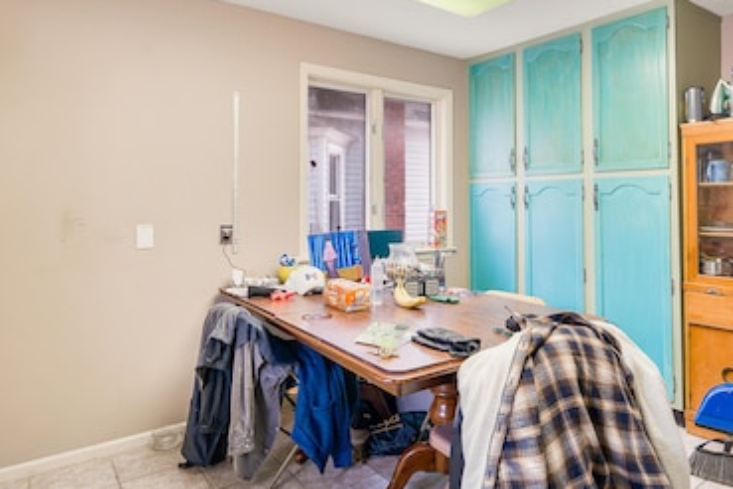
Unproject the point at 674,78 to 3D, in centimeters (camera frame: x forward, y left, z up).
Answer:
(269, -178, 96)

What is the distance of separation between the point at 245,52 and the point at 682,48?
102 inches

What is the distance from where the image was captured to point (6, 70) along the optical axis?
2.44 metres

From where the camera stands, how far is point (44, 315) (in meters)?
2.65

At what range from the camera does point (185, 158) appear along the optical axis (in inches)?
115

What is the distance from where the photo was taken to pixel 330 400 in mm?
2188

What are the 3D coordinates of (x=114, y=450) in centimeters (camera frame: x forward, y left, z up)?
(286, 126, -102)

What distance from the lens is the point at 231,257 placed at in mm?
3098

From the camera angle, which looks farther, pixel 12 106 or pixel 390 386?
pixel 12 106

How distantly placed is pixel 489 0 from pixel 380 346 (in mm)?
1811

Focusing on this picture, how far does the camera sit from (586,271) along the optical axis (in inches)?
130

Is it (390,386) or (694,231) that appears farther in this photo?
(694,231)

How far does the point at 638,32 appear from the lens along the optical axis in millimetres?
2804

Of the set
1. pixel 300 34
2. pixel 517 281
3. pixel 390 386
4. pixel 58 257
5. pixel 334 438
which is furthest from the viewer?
pixel 517 281

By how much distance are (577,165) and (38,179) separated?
3.08 m

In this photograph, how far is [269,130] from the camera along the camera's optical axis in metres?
3.15

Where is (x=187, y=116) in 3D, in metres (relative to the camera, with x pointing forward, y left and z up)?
(2.90, 0.99, 0.74)

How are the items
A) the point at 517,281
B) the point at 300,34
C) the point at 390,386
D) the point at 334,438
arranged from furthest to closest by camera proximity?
the point at 517,281
the point at 300,34
the point at 334,438
the point at 390,386

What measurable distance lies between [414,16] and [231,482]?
275cm

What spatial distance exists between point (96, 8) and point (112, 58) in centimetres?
26

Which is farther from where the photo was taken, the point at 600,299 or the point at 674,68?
the point at 600,299

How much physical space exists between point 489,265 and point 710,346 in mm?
1636

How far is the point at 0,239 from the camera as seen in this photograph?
2513mm
